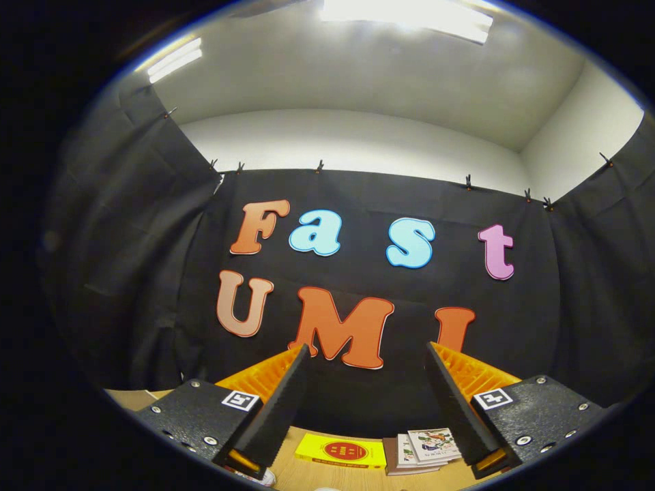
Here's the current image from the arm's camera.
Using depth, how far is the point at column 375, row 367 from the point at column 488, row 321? 454 millimeters
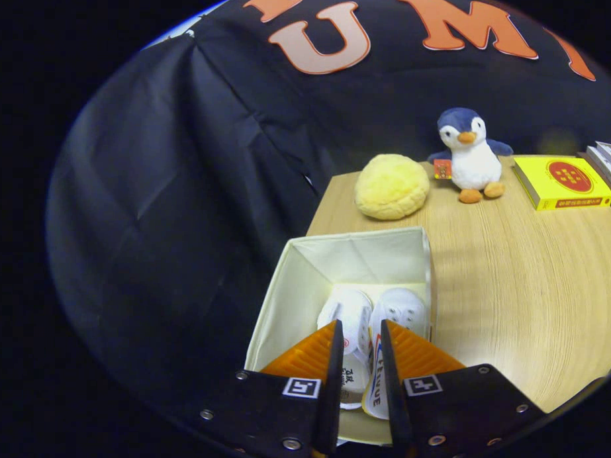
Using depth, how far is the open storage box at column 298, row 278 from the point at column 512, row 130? 720 millimeters
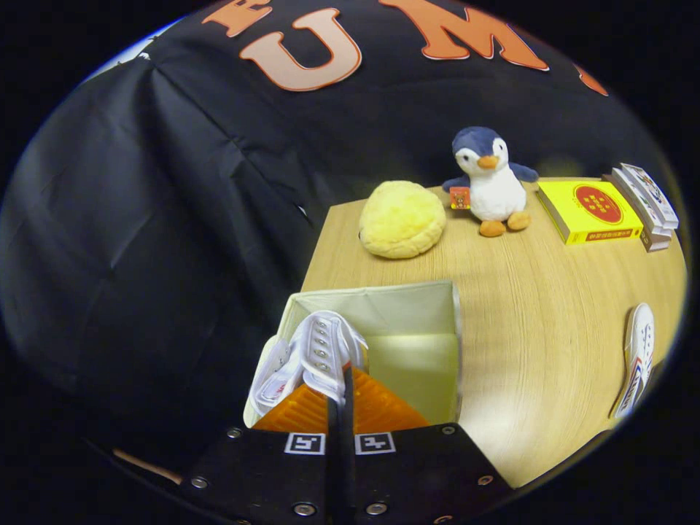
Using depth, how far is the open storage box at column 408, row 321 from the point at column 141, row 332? 688 millimeters
